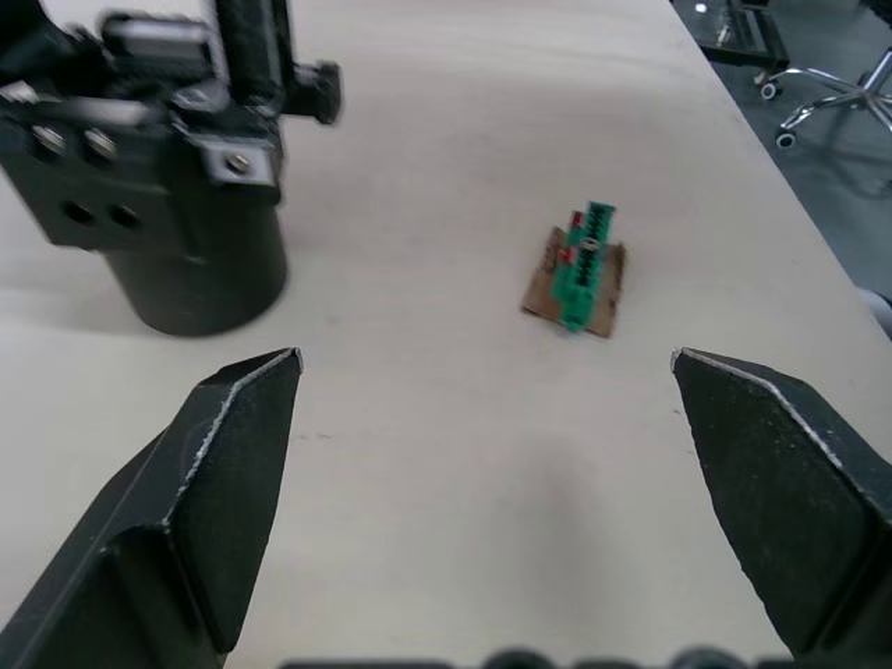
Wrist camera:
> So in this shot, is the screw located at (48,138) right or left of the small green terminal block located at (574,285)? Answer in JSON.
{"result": "left"}
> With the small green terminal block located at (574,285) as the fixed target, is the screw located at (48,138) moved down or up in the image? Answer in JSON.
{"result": "down"}
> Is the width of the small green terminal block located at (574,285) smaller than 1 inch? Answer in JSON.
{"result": true}
